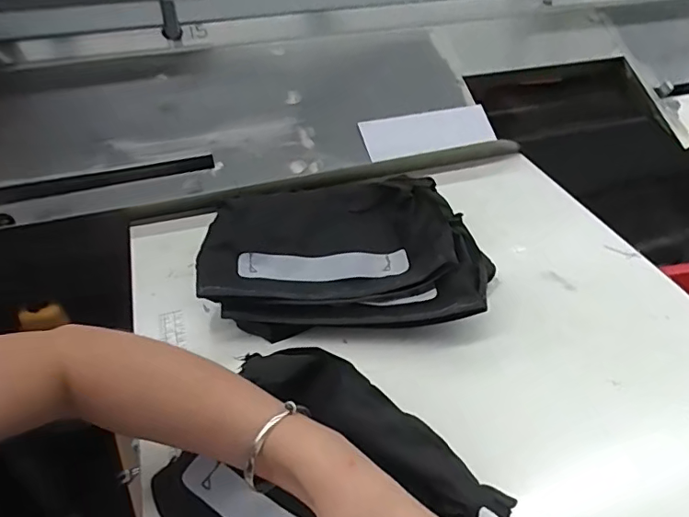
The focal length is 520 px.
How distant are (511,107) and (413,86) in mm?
557

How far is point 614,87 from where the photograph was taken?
165.0cm

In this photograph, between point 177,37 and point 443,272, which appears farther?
point 177,37

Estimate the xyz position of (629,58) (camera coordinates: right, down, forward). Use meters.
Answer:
(0.561, -0.393, 1.016)

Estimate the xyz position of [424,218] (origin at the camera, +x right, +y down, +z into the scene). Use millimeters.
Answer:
(79, -40, 512)

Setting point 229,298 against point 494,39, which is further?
point 494,39

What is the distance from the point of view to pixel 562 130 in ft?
6.203

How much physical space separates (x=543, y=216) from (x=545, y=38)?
72.1 centimetres

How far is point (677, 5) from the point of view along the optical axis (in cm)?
121.9

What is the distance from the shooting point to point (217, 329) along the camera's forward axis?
1.584 feet

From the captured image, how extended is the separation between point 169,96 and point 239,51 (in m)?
0.163

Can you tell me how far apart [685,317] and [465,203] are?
262 millimetres

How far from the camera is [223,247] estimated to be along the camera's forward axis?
496mm

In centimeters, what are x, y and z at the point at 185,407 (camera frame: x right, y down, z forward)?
(-9.2, 8.6, 29.9)

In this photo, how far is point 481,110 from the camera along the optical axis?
880 mm

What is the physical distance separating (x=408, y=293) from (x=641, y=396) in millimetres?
211

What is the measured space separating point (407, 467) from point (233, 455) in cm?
11.0

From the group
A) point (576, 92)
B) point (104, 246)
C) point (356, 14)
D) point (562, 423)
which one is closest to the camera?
point (562, 423)

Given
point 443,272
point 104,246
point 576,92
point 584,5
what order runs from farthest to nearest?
point 576,92, point 584,5, point 104,246, point 443,272

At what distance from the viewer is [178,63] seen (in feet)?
3.059

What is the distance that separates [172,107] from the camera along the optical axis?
2.794 ft

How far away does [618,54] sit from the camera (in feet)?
3.358
